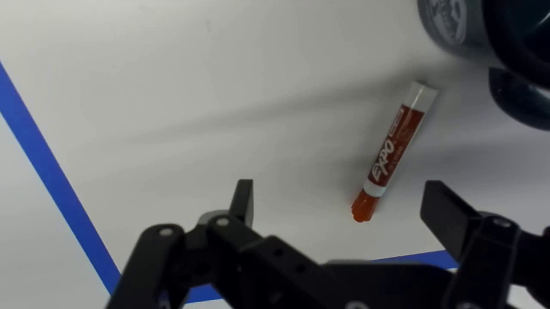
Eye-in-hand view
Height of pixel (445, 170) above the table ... 0.000 m.
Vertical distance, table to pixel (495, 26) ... 0.090 m.
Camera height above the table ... 0.235 m.
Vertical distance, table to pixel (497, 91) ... 0.022 m.
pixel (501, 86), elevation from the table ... 0.026 m.
